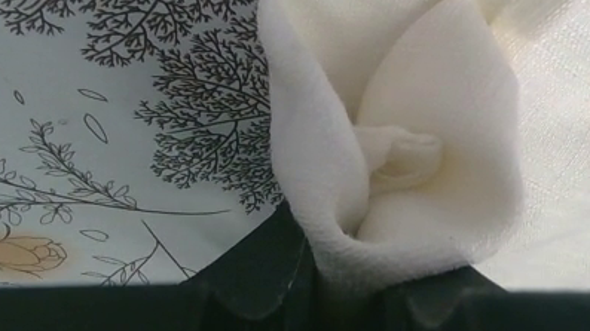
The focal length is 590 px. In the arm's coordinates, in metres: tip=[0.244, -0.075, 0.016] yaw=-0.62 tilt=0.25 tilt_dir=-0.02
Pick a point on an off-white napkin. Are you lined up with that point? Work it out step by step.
Off-white napkin: at (572, 86)
Going straight down, the gripper lands at: (347, 176)
Offset right in the image ≈ 0.056 m
Offset up in the image ≈ 0.024 m
Image right, in the arm's axes = (cos(yaw), sin(yaw)) = (cos(-0.62), sin(-0.62)) = (0.814, -0.581)
Image up, in the arm's axes = (-sin(yaw), cos(yaw)) = (0.581, 0.814)
Move = offset right × image right + offset up × image up = 0.056 × (0.814, -0.581) + 0.024 × (0.581, 0.814) = (0.060, -0.013) m
New position = tip + move = (0.244, -0.075) + (0.060, -0.013) = (0.304, -0.088) m
Length of the move = √(0.060² + (-0.013)²) = 0.061 m
Lined up (within 0.02 m)? 0.061 ≥ 0.02, so no
